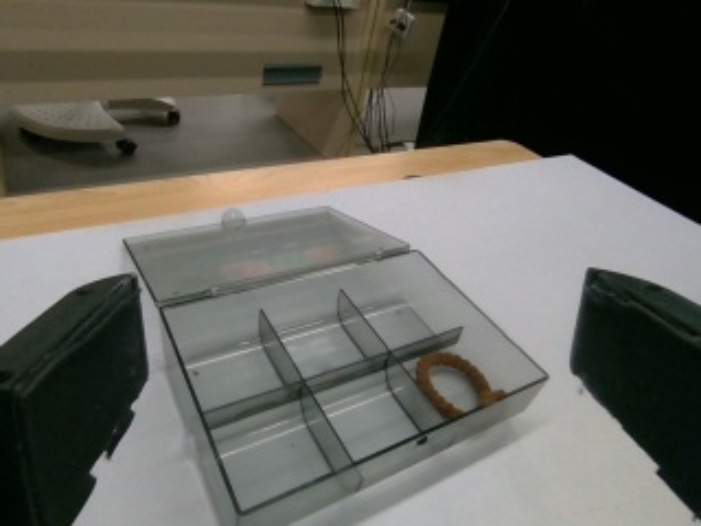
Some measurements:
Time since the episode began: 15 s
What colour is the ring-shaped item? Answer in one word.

Brown

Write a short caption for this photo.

Open compartment box between gripper jaws

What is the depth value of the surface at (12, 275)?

The surface at (12, 275) sits about 0.305 m away.

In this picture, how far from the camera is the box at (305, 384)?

It's roughly 0.255 m from the lens.

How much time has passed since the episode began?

15 seconds have passed since the episode began.

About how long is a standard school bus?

Around 11 to 12 metres

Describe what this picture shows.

An open, see-through plastic box with compartments sits on a white surface between two black gripper jaws, with a brown ring-shaped item in one compartment.

